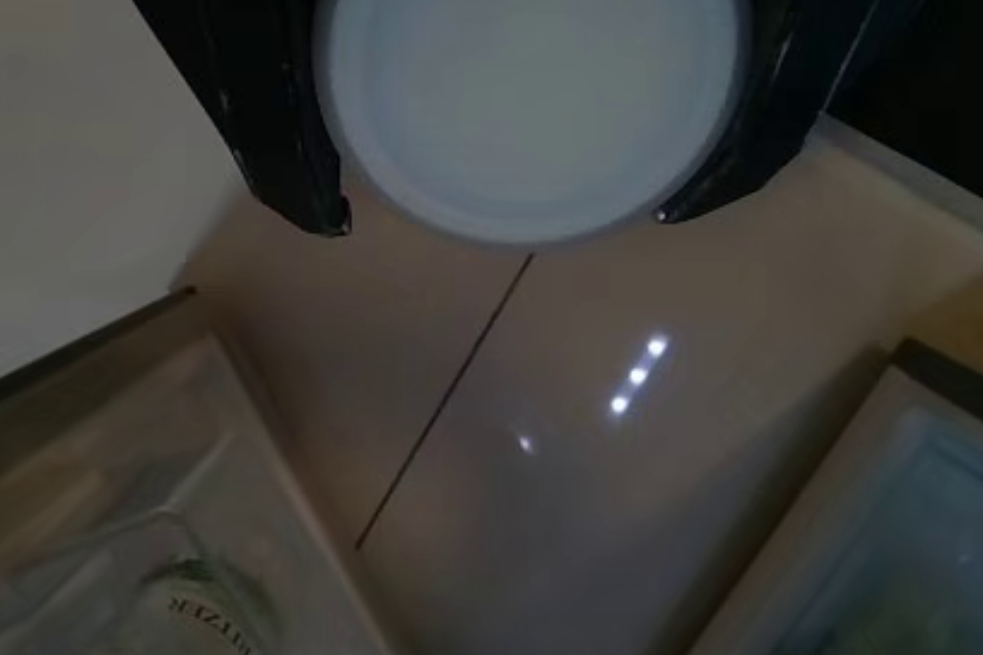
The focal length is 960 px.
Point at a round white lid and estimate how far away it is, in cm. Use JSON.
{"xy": [531, 58], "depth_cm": 7.5}
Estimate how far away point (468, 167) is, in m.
0.081
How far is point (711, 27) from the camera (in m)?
0.074
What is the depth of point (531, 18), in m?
0.073
